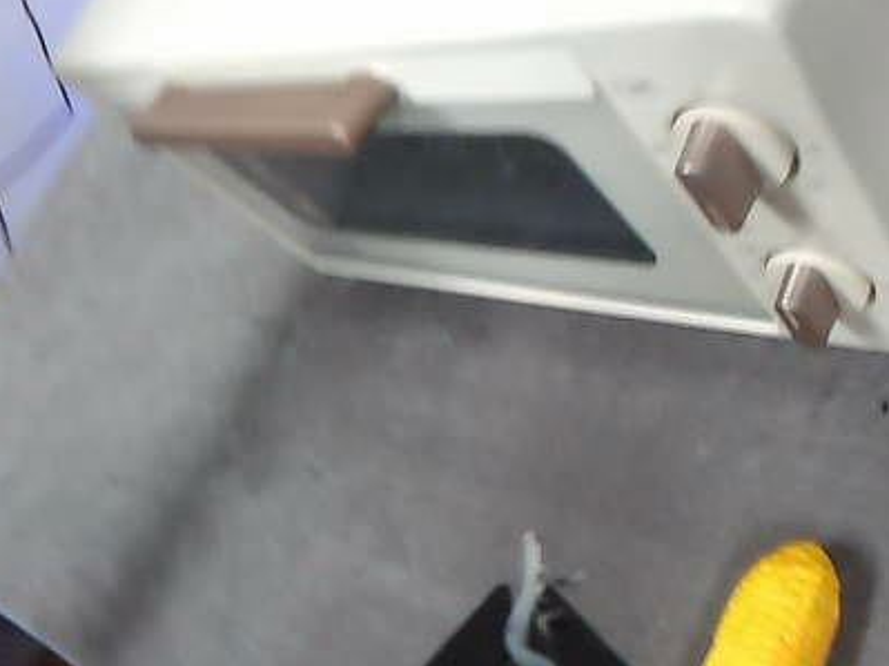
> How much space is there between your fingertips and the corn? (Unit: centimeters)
The fingertips are 22.6 cm from the corn.
